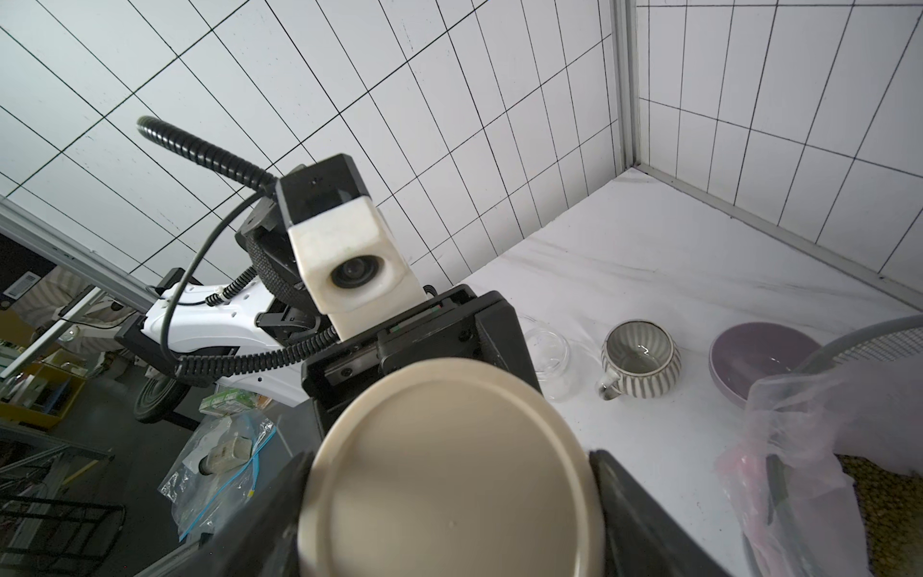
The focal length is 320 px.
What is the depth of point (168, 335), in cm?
36.2
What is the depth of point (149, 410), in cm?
139.4
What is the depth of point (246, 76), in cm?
49.4
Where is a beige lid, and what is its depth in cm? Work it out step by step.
Location: (450, 482)
Endpoints: (312, 467), (589, 467)
Span in the image = 589 − 312 = 277 px
Actual span ≈ 6.5 cm
Distance from the camera = focal length × actual span / span in the image = 320 × 6.5 / 277 = 7.5 cm
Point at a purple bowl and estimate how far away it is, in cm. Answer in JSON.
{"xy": [754, 351], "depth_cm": 44.2}
